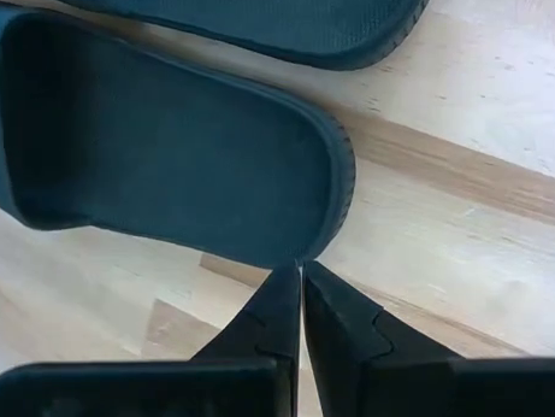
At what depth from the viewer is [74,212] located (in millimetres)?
203

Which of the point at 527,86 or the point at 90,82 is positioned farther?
the point at 90,82

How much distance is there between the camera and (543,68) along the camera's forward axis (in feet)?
0.48

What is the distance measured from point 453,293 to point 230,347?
0.471 feet

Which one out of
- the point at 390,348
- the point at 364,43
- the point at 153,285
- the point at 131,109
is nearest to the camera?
the point at 390,348

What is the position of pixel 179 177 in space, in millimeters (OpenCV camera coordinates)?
(-47, -15, 189)

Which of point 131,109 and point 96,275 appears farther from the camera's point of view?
point 96,275

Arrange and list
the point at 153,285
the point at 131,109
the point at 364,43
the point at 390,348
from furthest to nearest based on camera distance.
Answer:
the point at 153,285 > the point at 131,109 > the point at 364,43 > the point at 390,348

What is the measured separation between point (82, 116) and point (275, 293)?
0.16 metres

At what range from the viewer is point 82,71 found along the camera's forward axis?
187 mm

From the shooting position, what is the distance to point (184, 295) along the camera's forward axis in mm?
217

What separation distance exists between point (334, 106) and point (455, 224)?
73 mm

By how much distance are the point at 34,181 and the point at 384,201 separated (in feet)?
0.56

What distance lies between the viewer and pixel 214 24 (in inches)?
6.28

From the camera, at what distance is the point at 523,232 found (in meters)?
0.16

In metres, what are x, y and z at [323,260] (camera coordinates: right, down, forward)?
(0.022, 0.025, 0.189)

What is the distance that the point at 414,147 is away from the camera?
6.55 inches

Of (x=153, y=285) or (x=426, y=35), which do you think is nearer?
(x=426, y=35)

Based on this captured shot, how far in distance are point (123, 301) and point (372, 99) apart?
0.18 m

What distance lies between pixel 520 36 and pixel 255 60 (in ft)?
0.35

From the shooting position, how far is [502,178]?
15.9cm

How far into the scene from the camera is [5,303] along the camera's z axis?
25.9cm

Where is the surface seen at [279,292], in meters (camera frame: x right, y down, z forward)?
(0.000, 0.018, 0.083)
